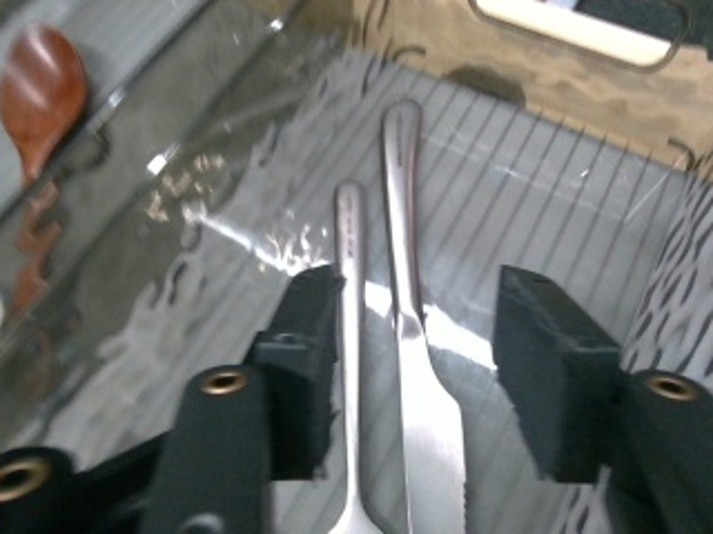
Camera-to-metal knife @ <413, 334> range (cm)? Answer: 18.6 centimetres
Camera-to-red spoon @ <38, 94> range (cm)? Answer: 22.8 centimetres
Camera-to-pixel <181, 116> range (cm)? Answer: 16.9 centimetres
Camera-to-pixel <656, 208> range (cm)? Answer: 20.1 centimetres
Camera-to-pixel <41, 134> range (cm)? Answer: 22.5 centimetres
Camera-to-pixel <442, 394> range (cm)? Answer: 17.6 centimetres
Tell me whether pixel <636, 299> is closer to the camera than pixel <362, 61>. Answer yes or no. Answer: Yes
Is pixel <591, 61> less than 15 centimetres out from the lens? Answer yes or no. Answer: No
